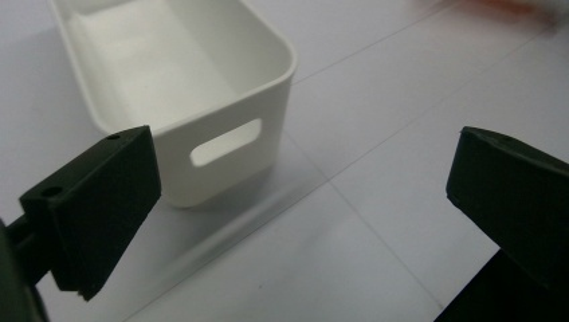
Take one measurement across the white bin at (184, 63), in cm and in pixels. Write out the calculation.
Real size: about 9.0 cm
Edges: (86, 103), (285, 103)
Apparent size = 285 - 86 = 199 px
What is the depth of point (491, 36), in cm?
32.0
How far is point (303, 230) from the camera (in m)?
0.197
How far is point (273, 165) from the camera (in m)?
0.221
